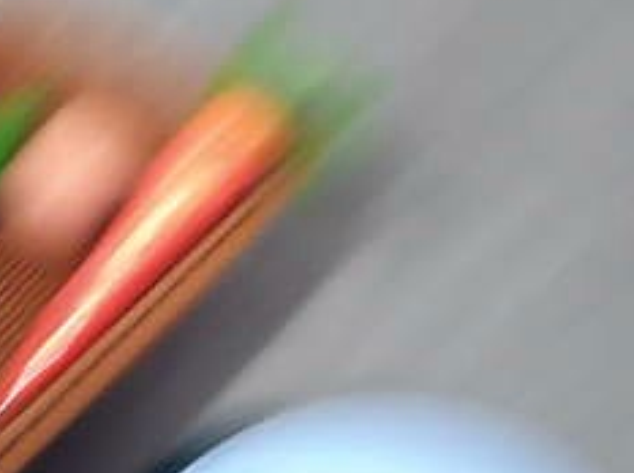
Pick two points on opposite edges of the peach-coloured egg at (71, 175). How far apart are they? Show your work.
Real size ≈ 8.3 cm
Opposite edges: (17, 248), (127, 102)
Size in the image = sqrt((127 - 17)^2 + (248 - 102)^2) = 183 px
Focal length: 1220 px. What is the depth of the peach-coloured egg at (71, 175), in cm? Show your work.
Depth = focal length * real size / size in the image = 1220 * 8.3 / 183 = 55.3 cm
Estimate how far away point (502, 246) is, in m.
0.555
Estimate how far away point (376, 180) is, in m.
0.586
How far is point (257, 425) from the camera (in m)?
0.508
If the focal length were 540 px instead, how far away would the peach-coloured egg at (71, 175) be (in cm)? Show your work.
Depth = focal length * real size / size in the image = 540 * 8.3 / 183 = 24.5 cm
